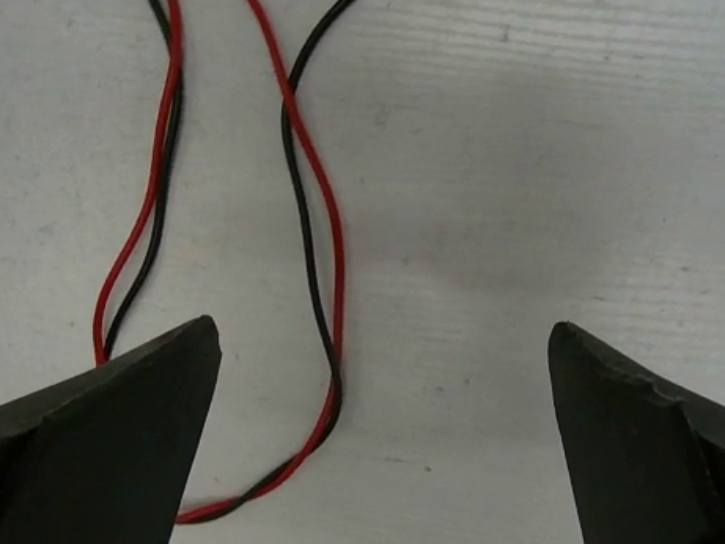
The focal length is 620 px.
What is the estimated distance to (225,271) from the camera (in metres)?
0.234

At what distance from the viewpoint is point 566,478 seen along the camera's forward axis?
225 mm

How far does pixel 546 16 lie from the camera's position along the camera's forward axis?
18.4 cm

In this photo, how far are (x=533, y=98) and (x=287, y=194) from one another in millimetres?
90

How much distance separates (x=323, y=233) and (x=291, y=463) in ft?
0.312

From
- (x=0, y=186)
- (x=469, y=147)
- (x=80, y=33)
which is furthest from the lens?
(x=0, y=186)

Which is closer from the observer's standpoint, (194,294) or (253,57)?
(253,57)

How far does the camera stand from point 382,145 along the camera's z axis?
0.207 metres

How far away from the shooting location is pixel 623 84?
0.184 meters

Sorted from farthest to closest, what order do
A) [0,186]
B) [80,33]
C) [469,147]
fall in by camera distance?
[0,186], [80,33], [469,147]

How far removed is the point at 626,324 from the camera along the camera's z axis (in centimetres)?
20.4

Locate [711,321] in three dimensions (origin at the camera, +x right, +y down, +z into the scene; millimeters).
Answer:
(117, 17, 197)

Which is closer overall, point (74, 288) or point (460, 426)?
point (460, 426)

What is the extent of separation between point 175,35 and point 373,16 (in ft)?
0.222

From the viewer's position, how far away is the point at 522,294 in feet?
0.688

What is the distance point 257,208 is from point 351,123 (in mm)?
46

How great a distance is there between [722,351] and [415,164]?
0.398ft

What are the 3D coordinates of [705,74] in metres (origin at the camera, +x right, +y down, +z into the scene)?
(0.104, -0.060, 0.177)

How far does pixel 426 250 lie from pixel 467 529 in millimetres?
114

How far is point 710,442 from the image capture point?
0.244 ft

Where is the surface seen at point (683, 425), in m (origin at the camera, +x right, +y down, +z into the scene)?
(0.044, 0.021, 0.081)

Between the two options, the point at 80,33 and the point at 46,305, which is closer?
the point at 80,33

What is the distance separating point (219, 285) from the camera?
0.236 metres
